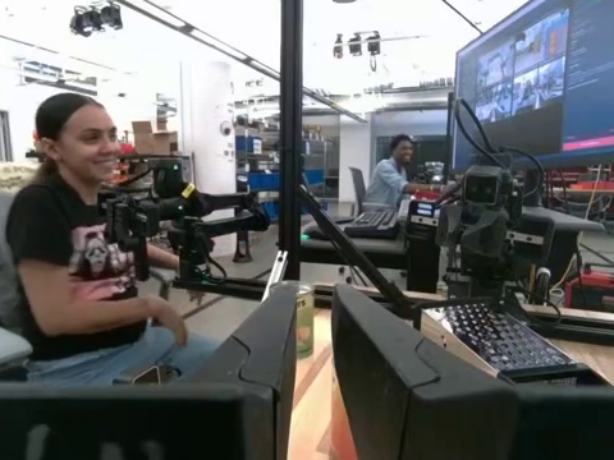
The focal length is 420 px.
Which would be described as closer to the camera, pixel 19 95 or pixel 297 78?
pixel 297 78

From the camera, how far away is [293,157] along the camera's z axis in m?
0.806

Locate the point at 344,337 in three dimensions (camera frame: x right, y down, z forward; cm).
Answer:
(0.8, 2.3, 8.9)

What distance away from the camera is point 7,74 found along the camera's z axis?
477.7 cm

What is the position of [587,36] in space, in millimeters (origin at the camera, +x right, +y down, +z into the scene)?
(572, -397, 885)

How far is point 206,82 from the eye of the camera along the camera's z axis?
4.814 m

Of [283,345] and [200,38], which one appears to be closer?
[283,345]

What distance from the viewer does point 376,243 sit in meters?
1.227

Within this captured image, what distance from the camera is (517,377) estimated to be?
475 mm

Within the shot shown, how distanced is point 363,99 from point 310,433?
538.0cm

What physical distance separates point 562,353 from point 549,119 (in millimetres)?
664

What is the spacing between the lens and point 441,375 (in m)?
0.062

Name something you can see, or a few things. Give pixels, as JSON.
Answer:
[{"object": "seated person", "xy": [81, 274]}]

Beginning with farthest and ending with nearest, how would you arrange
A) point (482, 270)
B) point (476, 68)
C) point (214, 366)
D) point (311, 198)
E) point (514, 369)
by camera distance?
point (476, 68) > point (311, 198) > point (482, 270) > point (514, 369) > point (214, 366)

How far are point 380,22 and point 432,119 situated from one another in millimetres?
1352

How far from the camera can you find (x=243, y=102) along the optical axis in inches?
210.20

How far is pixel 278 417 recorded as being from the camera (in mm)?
63

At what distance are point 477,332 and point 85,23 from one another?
5.373m
